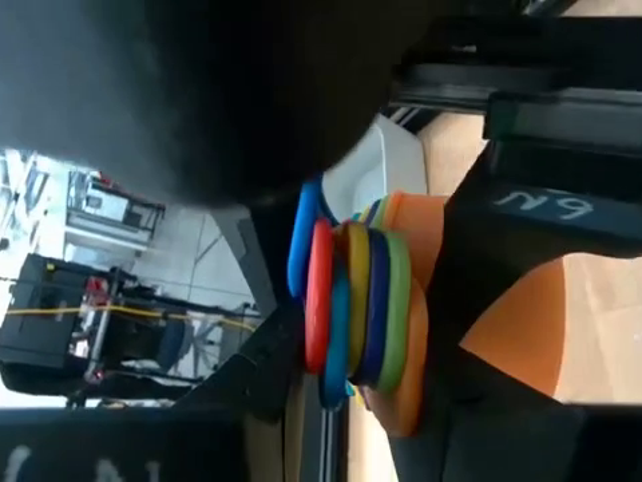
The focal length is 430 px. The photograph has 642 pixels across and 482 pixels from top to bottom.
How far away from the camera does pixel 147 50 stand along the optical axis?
3.2 centimetres

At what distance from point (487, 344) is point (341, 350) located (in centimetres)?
5.5

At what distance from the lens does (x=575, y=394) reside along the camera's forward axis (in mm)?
255

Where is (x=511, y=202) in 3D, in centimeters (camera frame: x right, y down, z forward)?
(3.9, -0.8, 9.1)

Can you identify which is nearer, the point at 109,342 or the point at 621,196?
the point at 621,196

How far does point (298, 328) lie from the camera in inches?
3.34

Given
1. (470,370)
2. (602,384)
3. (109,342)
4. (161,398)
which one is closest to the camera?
(470,370)

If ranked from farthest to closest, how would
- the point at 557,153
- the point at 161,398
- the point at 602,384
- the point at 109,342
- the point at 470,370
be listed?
the point at 161,398 > the point at 109,342 > the point at 602,384 > the point at 557,153 > the point at 470,370

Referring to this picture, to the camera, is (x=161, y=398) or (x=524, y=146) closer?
(x=524, y=146)

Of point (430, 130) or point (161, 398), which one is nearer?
point (430, 130)

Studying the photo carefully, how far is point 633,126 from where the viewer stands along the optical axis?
81 millimetres

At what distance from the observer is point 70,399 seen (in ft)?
8.01

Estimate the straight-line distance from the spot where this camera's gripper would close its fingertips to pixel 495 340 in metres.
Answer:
0.04

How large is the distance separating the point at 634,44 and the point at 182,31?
88 millimetres

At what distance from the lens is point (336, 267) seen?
82 mm

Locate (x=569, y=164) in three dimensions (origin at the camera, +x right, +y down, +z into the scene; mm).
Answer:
(49, -15, 88)

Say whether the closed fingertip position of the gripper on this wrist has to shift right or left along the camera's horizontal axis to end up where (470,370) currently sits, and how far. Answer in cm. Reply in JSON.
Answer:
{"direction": "right", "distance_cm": 1.9}

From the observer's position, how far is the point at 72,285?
95.68 inches

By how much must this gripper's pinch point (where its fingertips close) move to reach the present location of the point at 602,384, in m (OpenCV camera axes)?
(0.150, 0.059, 0.134)

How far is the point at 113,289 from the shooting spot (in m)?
2.53

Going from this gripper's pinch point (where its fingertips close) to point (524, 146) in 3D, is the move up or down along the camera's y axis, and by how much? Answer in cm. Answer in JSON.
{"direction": "up", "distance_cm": 3.9}

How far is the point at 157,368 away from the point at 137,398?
0.23 metres

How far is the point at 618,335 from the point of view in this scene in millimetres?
244

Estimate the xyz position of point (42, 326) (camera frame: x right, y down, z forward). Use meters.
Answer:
(-1.566, 0.477, 2.328)

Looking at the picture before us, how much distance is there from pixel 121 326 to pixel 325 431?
2.54 m

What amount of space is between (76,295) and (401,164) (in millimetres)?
2545

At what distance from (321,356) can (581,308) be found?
245 millimetres
